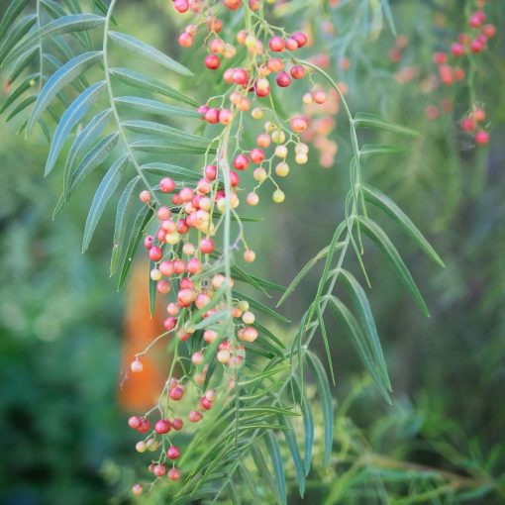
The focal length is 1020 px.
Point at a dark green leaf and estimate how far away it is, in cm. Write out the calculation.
Position in the image: (103, 197)
Edges: (82, 252), (124, 154)
Apparent size = √((124 - 82)² + (252 - 154)²) = 107 px
True size ≈ 4.1 cm
Depth = focal length × true size / apparent size = 1020 × 4.1 / 107 = 39.1 cm
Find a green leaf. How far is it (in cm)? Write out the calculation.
Position in the image: (366, 323)
Edges: (347, 270), (390, 390)
Apparent size = √((390 - 347)² + (390 - 270)²) = 127 px
True size ≈ 5.0 cm
Depth = focal length × true size / apparent size = 1020 × 5.0 / 127 = 40.2 cm
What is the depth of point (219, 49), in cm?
38.7
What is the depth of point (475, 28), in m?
0.563
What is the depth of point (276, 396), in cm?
42.7
